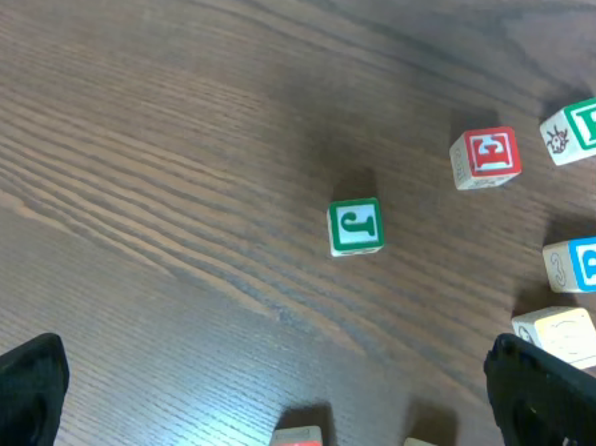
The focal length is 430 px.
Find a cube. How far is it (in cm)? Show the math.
Position in the image: (584, 127)
Endpoints: (570, 106), (595, 155)
Size in the image = √((595 − 570)² + (155 − 106)²) = 55 px
Real size ≈ 3.3 cm
Depth = focal length × real size ÷ size in the image = 430 × 3.3 ÷ 55 = 25.8 cm
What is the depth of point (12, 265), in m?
0.307
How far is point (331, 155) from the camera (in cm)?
30.2
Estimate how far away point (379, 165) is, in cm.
29.8
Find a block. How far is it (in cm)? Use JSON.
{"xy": [484, 151], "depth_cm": 26.2}
